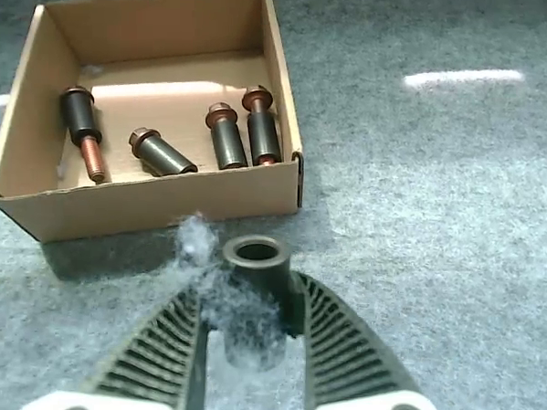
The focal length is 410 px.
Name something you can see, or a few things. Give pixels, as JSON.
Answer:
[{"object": "dark sleeve", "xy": [262, 283]}]

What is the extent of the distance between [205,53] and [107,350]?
0.717 feet

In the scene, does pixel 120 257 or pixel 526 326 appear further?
pixel 120 257

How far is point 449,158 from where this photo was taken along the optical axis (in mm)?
258

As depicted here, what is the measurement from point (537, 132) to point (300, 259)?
0.18 meters

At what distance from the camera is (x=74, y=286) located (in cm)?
22.1

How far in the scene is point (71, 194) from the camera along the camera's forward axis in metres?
0.20

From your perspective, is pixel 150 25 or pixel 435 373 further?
pixel 150 25

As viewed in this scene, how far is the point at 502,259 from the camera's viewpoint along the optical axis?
0.22 m

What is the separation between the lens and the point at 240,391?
0.630 ft

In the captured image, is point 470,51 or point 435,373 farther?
point 470,51

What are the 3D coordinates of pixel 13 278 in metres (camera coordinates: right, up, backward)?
(-0.140, -0.040, -0.225)

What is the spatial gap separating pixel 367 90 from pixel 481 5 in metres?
0.15

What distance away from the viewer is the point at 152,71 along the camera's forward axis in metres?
0.31

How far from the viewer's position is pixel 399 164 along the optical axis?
257mm

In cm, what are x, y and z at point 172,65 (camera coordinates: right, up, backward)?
(-7.6, 10.5, -30.9)

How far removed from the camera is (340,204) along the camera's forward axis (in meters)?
0.24

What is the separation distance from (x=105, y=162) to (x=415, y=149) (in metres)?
0.20
